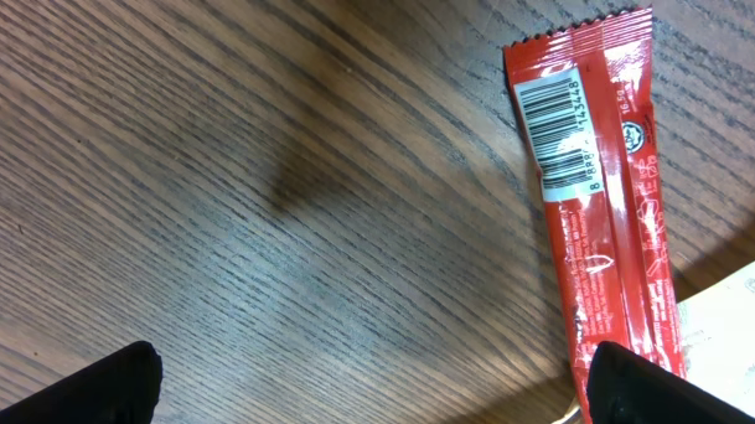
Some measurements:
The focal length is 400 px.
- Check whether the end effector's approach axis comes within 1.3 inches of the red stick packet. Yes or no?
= no
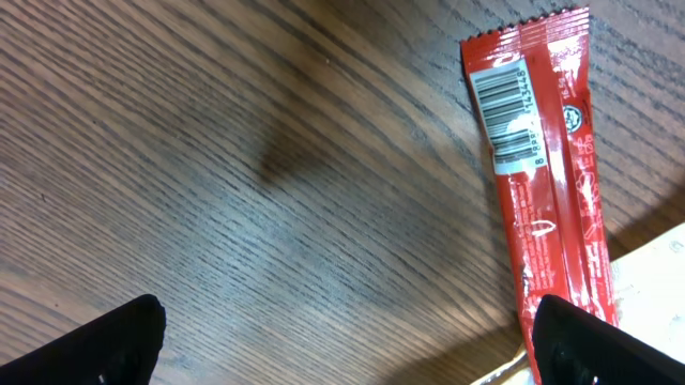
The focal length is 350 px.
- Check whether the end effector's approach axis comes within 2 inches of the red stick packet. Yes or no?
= no
